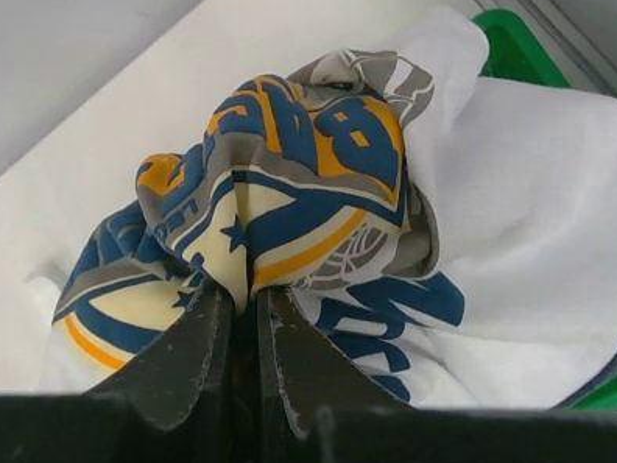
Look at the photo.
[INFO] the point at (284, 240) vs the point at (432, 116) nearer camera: point at (284, 240)
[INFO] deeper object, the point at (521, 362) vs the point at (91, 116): point at (91, 116)
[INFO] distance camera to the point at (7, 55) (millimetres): 465
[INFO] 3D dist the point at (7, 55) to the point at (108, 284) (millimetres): 402
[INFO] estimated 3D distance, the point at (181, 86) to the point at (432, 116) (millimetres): 403
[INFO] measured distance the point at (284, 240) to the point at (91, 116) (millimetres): 479
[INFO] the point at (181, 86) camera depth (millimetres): 530
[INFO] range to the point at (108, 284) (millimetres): 147
